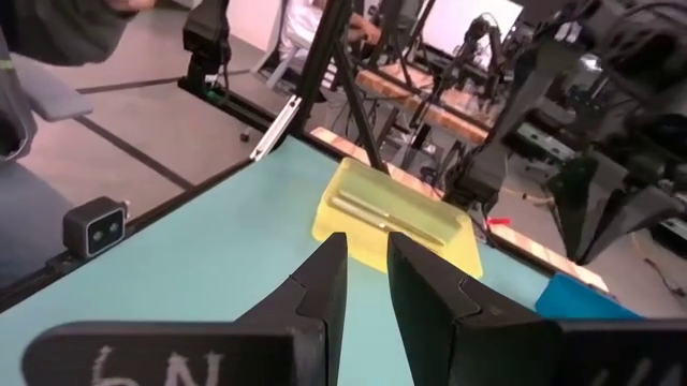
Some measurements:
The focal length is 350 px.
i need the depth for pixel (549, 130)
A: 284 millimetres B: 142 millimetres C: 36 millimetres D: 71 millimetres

A

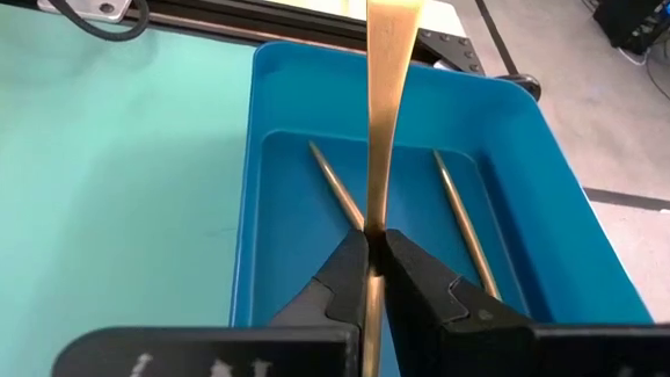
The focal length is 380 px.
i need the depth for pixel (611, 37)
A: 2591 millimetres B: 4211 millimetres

A

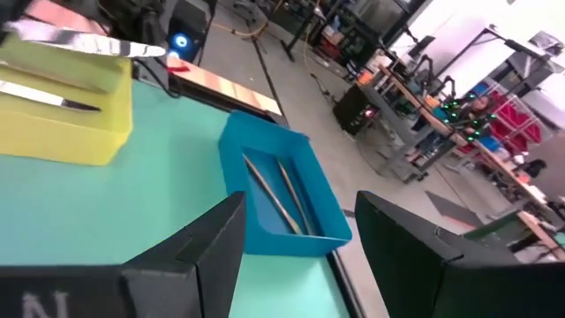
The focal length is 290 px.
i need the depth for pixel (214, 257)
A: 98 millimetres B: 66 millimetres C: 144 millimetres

B

